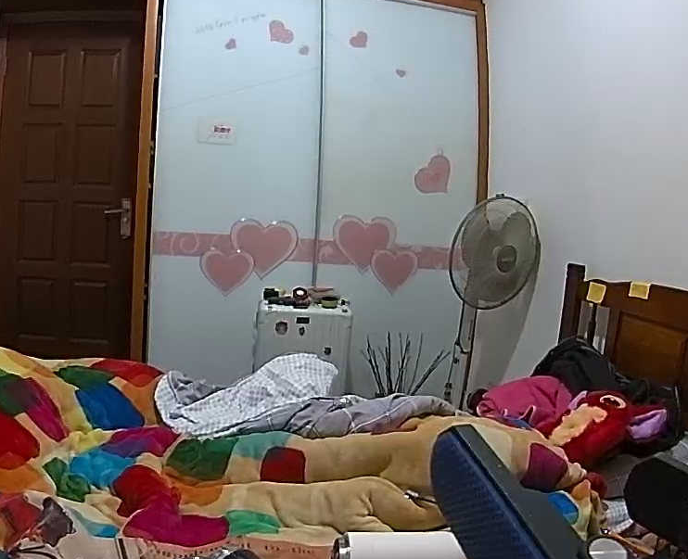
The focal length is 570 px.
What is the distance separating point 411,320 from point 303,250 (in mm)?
585

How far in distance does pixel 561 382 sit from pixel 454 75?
1554 millimetres

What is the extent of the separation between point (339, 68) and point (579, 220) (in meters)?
1.206

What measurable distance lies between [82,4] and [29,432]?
8.150 feet

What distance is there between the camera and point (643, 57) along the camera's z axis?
5.029 feet

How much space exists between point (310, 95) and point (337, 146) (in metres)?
0.249

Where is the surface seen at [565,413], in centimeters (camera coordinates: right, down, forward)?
(58.6, 33.6, 137.1)

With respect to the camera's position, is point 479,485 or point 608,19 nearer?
point 479,485

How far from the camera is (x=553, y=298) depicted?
2.109m

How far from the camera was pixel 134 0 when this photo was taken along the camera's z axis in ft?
8.255

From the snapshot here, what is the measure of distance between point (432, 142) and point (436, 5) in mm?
665

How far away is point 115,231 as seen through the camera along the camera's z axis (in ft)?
9.162

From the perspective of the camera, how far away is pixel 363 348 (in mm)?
2524

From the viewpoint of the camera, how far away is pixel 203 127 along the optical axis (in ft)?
7.503

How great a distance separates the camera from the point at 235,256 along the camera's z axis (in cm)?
238.0

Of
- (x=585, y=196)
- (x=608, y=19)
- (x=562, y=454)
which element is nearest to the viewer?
(x=562, y=454)

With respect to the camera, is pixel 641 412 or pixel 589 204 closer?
pixel 641 412

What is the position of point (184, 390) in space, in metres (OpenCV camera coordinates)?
(-0.364, 0.261, 1.270)

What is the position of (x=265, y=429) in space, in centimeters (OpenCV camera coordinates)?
(-14.8, 29.9, 110.5)

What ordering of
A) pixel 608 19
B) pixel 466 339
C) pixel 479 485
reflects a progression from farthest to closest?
pixel 466 339 → pixel 608 19 → pixel 479 485

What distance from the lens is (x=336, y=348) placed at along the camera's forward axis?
2.171m

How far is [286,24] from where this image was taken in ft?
7.620
